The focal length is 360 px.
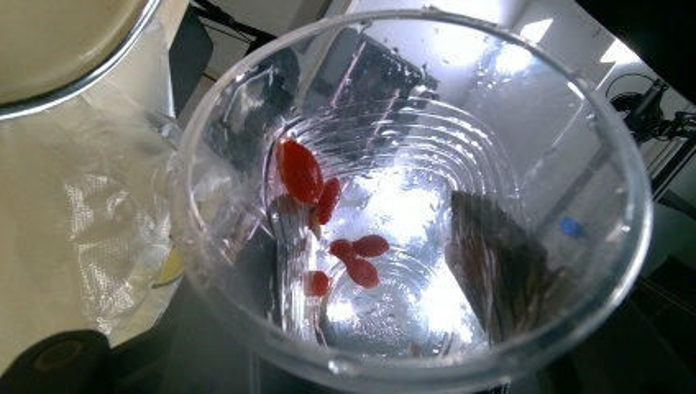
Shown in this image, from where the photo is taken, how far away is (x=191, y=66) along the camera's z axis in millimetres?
1124
